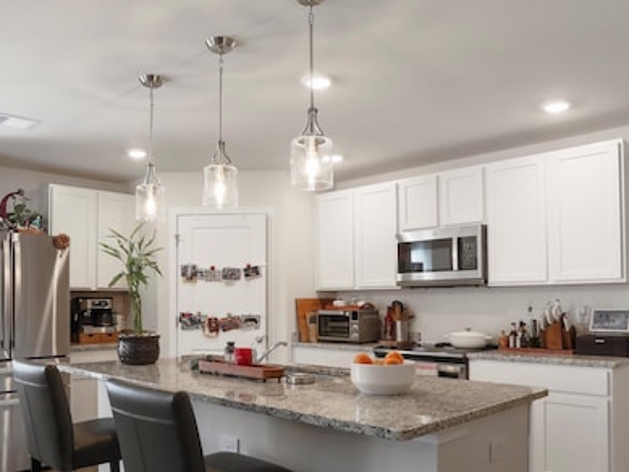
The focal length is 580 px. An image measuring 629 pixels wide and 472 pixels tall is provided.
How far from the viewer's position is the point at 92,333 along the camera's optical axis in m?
5.06

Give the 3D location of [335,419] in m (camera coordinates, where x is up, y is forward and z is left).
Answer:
(-0.55, 1.70, -0.06)

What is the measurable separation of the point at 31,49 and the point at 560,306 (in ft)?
12.4

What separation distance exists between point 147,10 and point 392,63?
3.99 feet

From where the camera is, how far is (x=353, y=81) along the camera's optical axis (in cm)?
327

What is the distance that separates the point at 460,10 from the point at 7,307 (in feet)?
11.9

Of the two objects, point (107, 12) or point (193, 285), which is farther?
point (193, 285)

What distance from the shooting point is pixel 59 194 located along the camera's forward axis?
16.1ft

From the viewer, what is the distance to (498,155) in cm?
474

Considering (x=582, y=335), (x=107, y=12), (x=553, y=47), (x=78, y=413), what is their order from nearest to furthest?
(x=107, y=12), (x=553, y=47), (x=582, y=335), (x=78, y=413)

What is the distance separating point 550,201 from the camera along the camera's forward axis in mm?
4139

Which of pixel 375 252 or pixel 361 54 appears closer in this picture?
pixel 361 54

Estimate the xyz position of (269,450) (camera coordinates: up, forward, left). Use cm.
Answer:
(-89, 233, 19)

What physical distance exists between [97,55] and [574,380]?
10.9 feet

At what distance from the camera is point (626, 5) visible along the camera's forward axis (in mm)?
2560

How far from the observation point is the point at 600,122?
4.10 m

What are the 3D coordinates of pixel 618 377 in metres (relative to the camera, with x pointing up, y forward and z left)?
(-0.88, 3.63, -1.86)

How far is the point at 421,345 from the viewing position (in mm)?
4785

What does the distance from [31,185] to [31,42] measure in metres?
2.76

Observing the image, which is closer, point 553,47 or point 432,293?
point 553,47

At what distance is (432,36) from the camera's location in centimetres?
276

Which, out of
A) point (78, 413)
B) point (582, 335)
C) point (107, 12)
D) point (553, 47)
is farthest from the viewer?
point (78, 413)

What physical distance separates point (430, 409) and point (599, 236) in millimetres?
2568
